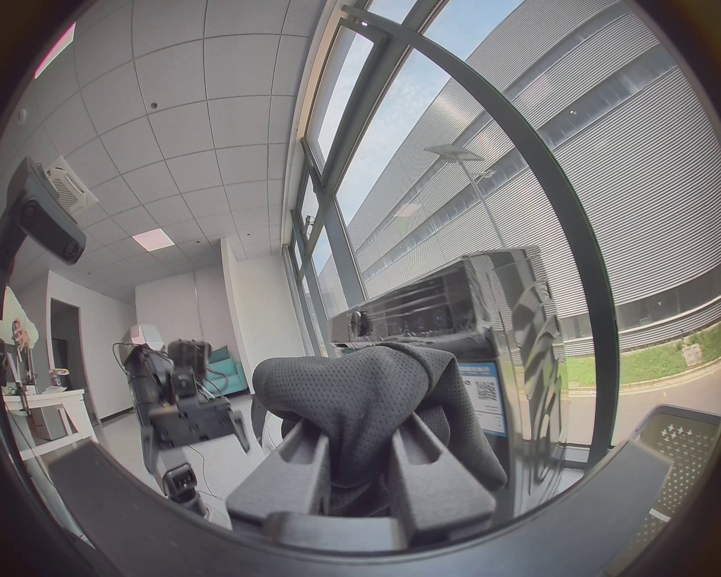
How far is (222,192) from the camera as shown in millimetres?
2332

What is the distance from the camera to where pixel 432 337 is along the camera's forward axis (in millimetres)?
254

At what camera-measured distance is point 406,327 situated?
306 millimetres

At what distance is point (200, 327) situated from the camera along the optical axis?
3.737 meters

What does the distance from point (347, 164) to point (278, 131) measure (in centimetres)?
119.5

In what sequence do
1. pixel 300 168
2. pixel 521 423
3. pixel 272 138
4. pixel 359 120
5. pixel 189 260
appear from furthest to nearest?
1. pixel 189 260
2. pixel 300 168
3. pixel 272 138
4. pixel 359 120
5. pixel 521 423

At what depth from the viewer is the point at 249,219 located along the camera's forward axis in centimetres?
322.4

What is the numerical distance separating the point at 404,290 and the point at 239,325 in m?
3.820

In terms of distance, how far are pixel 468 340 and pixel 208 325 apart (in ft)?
17.096

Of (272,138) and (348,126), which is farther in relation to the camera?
(272,138)

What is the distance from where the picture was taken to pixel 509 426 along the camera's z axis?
0.172m

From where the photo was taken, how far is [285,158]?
222.5 centimetres

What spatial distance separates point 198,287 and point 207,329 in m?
1.058

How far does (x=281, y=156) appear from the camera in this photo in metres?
2.166

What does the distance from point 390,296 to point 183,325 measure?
5.394 m

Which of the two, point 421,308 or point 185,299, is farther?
point 185,299

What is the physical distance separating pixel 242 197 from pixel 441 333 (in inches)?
134.93

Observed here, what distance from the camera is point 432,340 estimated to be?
0.836ft

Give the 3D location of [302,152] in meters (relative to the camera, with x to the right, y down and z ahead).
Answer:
(-0.757, -1.785, 2.166)

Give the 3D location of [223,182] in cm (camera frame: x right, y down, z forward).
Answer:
(-191.0, -149.0, 215.9)

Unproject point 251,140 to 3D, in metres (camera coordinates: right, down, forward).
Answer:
(-1.268, -1.739, 1.747)

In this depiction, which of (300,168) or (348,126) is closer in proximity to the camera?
(348,126)

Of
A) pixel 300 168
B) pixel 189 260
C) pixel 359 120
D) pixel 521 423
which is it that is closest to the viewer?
pixel 521 423
